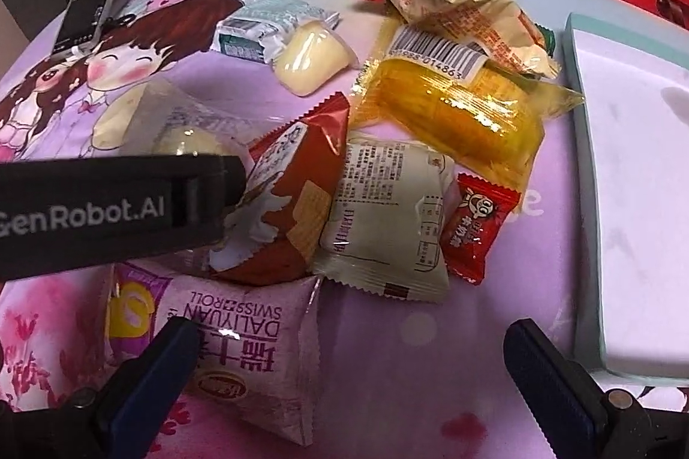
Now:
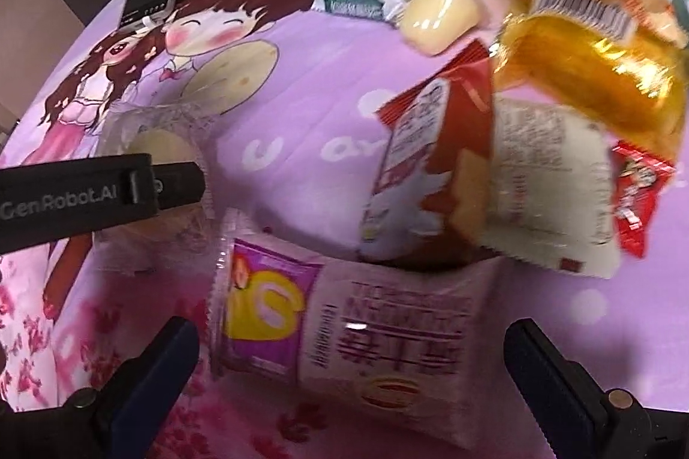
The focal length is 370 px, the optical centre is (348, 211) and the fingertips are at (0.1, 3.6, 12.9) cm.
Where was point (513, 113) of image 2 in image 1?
[355, 152]
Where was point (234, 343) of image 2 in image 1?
[111, 341]
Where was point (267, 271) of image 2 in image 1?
[132, 282]
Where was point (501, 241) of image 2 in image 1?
[324, 267]
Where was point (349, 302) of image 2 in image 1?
[186, 307]
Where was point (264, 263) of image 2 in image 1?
[131, 276]
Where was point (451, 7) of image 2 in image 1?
[319, 52]
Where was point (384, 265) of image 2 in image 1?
[215, 278]
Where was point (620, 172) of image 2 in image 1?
[460, 203]
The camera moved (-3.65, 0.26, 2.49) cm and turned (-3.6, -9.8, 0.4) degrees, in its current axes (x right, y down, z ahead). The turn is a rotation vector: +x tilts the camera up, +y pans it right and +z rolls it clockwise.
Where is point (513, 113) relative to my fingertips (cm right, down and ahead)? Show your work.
In image 1: (355, 152)
Lens distortion: too large to triangulate
Depth ≈ 13.9 cm
Right of the camera ≈ 6.8 cm
Down from the camera ≈ -4.1 cm
From the fingertips = (right, down, depth) - fingertips = (6.8, -4.1, 13.9) - (0.1, 3.6, 12.9) = (6.7, -7.7, 1.0) cm
Would the fingertips close on that exact spot? no
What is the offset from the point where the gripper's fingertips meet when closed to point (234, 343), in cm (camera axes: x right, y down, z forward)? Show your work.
In image 1: (111, 341)
Lens distortion: too large to triangulate
Depth ≈ 11.1 cm
Right of the camera ≈ -3.7 cm
Down from the camera ≈ 4.3 cm
From the fingertips = (right, down, depth) - fingertips = (-3.7, 4.3, 11.1) - (0.1, 3.6, 12.9) = (-3.8, 0.7, -1.8) cm
Would the fingertips close on that exact spot? maybe
